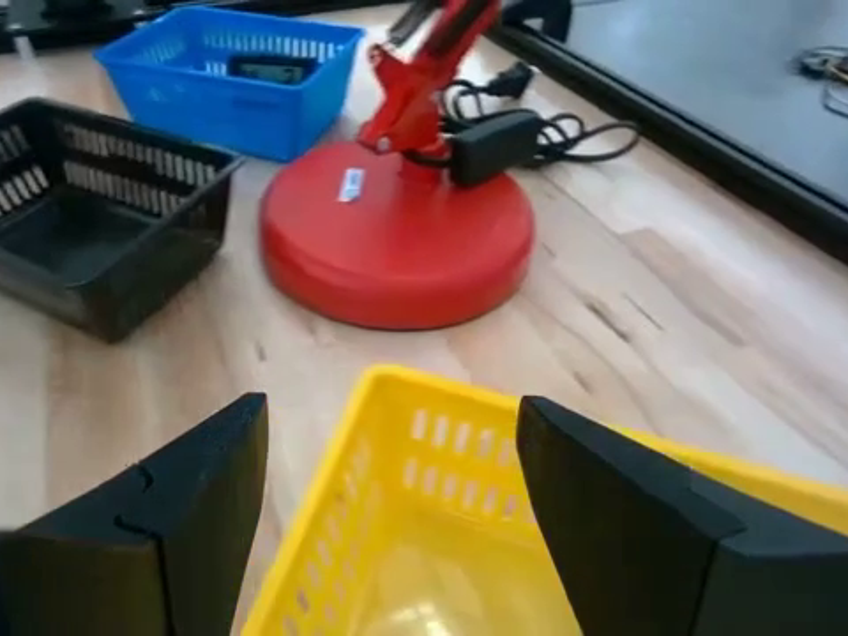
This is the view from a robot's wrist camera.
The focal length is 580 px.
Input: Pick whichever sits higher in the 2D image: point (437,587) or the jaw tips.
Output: the jaw tips
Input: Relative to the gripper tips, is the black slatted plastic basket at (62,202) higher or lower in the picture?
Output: higher
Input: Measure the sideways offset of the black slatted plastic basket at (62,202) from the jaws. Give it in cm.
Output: 18.2 to the left
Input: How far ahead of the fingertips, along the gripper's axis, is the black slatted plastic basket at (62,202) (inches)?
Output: 10.2
